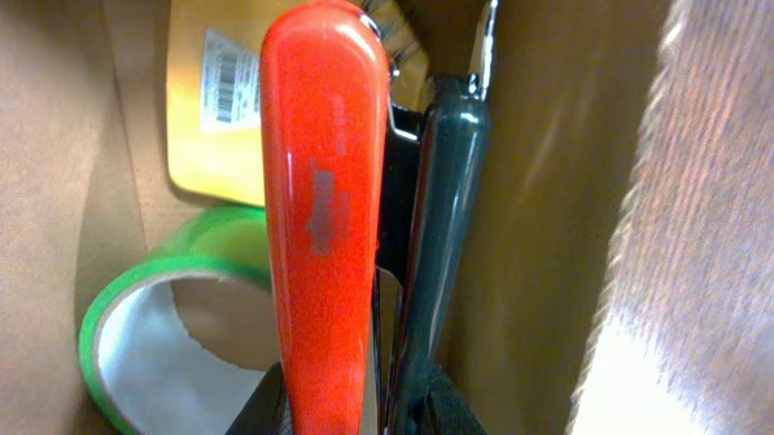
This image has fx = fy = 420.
In order to align with the tape roll seen at (170, 392), should the arm translate left or right? left
Wrist camera view: which way, up or down, to aim the gripper at the tape roll seen at (170, 392)? down
How far does the hand need to go straight ahead to be even with the tape roll seen at (170, 392)? (Unit: m) Just the number. 0.046
